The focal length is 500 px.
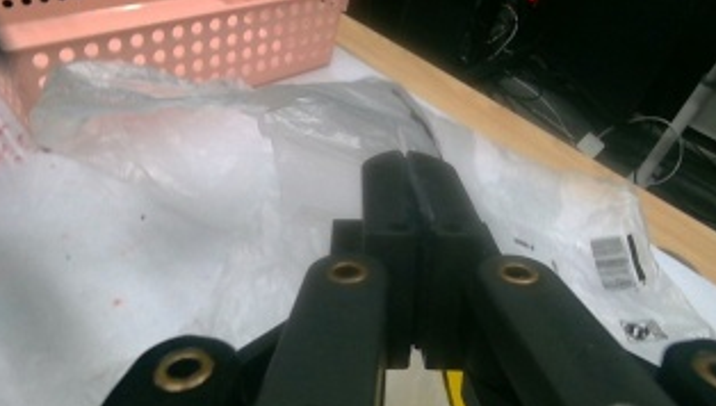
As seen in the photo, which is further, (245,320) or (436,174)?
(245,320)

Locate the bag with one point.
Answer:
(224, 135)

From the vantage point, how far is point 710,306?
33.4 cm

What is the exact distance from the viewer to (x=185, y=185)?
33.1 cm

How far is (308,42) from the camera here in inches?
17.37

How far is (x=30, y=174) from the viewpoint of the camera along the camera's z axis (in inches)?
12.70

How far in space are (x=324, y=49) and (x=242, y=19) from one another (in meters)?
0.102

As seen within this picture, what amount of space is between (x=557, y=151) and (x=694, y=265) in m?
0.150

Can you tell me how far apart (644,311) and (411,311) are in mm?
272

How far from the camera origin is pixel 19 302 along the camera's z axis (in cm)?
25.8

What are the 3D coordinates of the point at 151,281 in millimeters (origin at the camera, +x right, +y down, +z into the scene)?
(-115, 43, 279)

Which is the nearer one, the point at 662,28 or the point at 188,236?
the point at 188,236

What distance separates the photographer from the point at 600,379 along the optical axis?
0.173 ft

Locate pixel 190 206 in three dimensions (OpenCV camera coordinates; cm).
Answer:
(-10.8, 0.2, 32.0)

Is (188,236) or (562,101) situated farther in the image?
(562,101)

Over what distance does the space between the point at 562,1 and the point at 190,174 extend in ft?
6.050

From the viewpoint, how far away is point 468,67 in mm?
1771

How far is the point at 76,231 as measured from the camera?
11.61 inches
